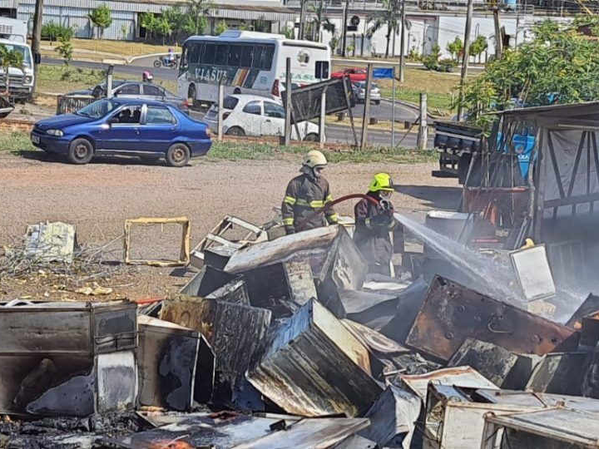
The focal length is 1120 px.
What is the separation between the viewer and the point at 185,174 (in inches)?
867

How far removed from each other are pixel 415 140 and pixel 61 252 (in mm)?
23437

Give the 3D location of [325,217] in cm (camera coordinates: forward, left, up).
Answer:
(1172, -27, 7)

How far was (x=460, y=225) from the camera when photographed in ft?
47.2

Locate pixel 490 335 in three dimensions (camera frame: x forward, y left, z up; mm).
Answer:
(8216, -1400, -814)

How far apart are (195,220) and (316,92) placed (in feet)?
41.0

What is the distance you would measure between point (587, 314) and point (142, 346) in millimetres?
3560

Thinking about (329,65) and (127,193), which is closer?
(127,193)

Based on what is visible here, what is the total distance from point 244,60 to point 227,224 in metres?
27.1

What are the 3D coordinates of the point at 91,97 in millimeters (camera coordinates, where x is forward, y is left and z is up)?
(31283, 5787, 3524)

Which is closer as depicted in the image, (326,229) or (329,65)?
(326,229)

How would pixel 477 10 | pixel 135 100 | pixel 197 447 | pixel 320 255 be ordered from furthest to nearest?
pixel 477 10
pixel 135 100
pixel 320 255
pixel 197 447

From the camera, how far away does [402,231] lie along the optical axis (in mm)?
12314

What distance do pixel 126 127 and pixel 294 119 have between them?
7.23 meters

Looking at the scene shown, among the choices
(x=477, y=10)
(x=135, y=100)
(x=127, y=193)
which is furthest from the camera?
(x=477, y=10)

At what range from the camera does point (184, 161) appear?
2317 centimetres

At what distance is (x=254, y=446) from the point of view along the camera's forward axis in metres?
6.65

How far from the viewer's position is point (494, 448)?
5488 millimetres

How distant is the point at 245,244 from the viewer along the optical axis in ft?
38.9

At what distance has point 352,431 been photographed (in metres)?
6.78

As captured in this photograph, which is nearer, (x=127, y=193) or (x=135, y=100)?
(x=127, y=193)

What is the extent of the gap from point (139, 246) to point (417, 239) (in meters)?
3.69

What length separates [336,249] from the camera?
32.9 feet
